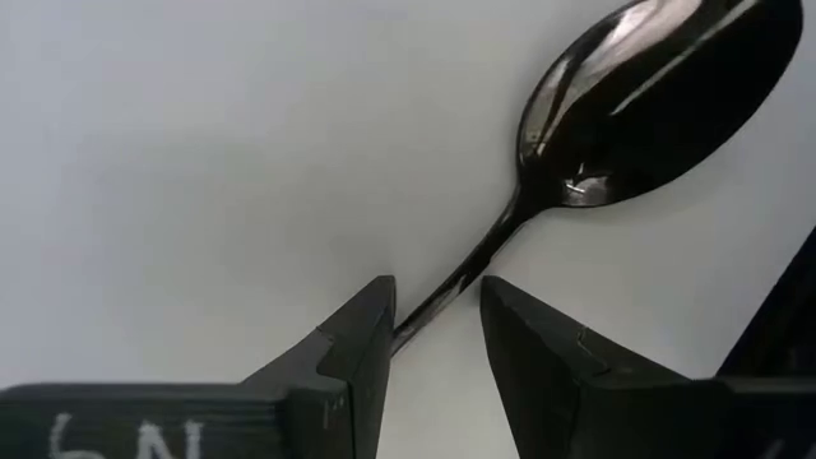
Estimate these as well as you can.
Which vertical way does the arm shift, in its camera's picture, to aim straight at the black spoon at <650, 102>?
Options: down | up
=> up
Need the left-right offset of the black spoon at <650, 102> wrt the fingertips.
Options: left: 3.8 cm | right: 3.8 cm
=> right: 3.8 cm
